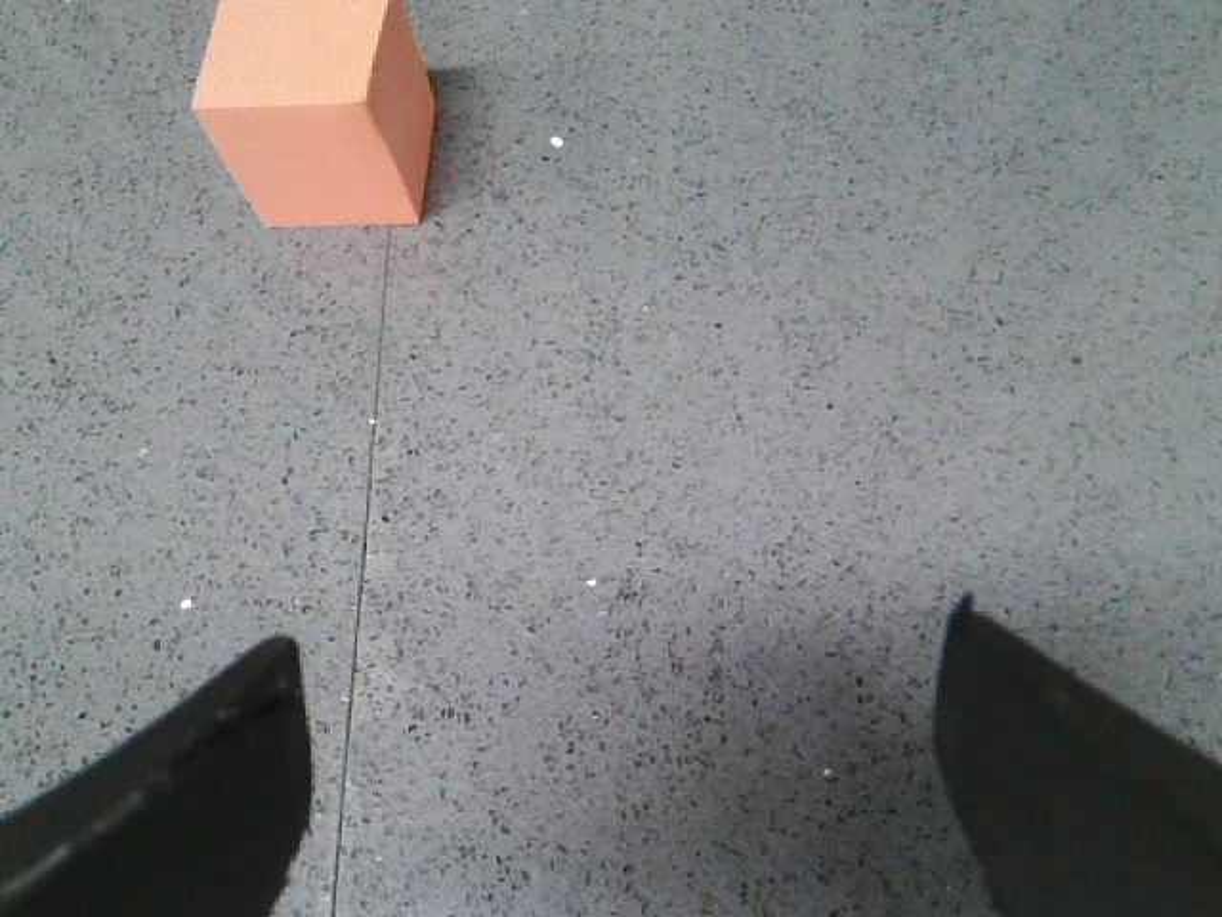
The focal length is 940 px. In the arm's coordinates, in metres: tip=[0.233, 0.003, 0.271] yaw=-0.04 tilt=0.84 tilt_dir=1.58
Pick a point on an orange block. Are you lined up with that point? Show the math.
Orange block: pixel (316, 111)
Going straight down, the gripper lands at: (659, 823)
Gap right in the picture ~ -0.102 m
Gap up in the picture ~ 0.209 m
Picture right, in the arm's axes = (cos(yaw), sin(yaw)) = (cos(-0.04), sin(-0.04)) = (0.999, -0.040)
Picture up, in the arm's axes = (-sin(yaw), cos(yaw)) = (0.040, 0.999)
Move = gap right * picture right + gap up * picture up = -0.102 * (0.999, -0.040) + 0.209 * (0.040, 0.999) = (-0.094, 0.213) m
Goal = tip + move = (0.233, 0.003) + (-0.094, 0.213) = (0.139, 0.216) m
Distance to move = sqrt((-0.094)**2 + 0.213**2) = 0.233 m
Lined up (within 0.02 m)? 0.233 >= 0.02, so no
